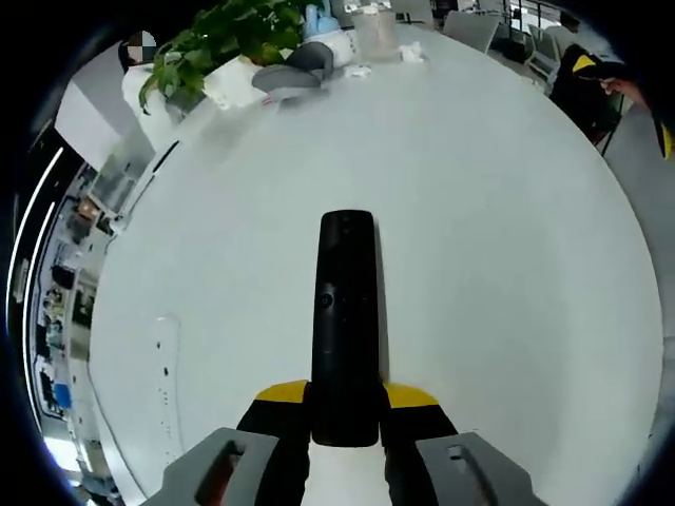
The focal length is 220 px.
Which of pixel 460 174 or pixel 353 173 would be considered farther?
pixel 353 173

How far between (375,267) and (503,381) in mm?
116

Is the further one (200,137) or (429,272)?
(200,137)

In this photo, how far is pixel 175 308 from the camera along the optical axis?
0.621 ft

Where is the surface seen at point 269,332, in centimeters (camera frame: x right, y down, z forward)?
(-5.9, 4.5, 15.3)

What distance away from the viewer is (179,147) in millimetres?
396

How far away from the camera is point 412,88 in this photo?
0.231 metres

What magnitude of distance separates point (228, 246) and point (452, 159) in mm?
228

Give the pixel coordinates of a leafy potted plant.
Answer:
[227, 37]

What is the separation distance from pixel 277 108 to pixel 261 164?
16.5 centimetres

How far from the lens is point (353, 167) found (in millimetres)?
190

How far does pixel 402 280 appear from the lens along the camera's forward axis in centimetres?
14.4

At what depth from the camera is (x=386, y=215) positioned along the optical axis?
0.538 ft

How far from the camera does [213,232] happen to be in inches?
8.24

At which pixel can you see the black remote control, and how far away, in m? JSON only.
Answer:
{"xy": [346, 316], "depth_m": 0.118}

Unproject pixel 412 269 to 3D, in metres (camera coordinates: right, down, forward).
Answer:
(0.042, -0.002, 0.145)

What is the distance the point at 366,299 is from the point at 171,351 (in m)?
0.219

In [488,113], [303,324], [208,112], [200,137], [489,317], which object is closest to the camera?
[489,317]

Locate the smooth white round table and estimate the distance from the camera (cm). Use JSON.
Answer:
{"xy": [506, 211], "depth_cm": 14.1}

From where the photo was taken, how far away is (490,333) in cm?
11.7
